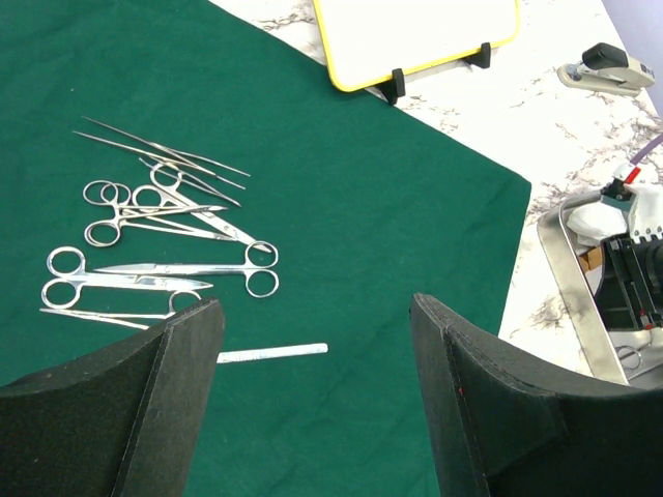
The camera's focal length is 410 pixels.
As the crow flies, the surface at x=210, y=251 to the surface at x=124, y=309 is 3.5 inches.
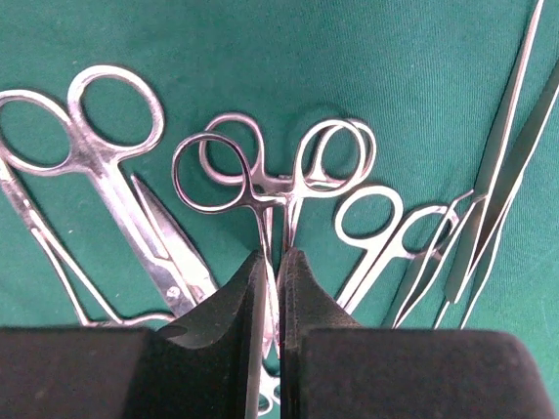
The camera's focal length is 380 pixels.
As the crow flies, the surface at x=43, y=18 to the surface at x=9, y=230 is 3.0 inches.
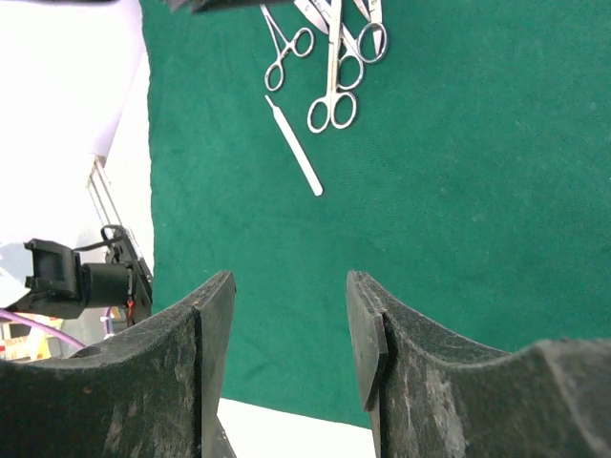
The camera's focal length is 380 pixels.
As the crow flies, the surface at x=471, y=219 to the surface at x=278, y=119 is 7.9 inches.
